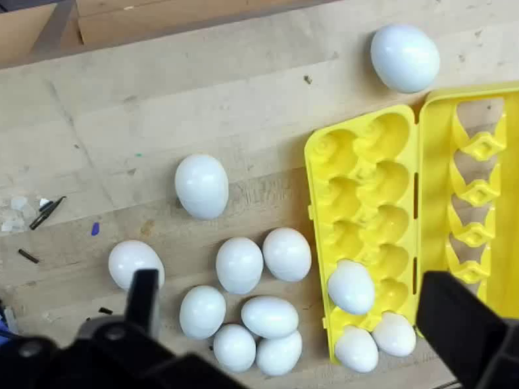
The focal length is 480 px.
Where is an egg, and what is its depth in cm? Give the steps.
Pixel: (394, 334)
Edge pixels: (378, 324), (414, 348)
Size in pixels = sqrt((414 - 378)^2 + (348 - 324)^2) = 43 px
Actual size ≈ 4.6 cm
Depth = focal length * actual size / size in pixels = 480 * 4.6 / 43 = 51.3 cm
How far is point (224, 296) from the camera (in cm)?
51.5
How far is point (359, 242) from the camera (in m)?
0.48
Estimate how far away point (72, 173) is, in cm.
41.3
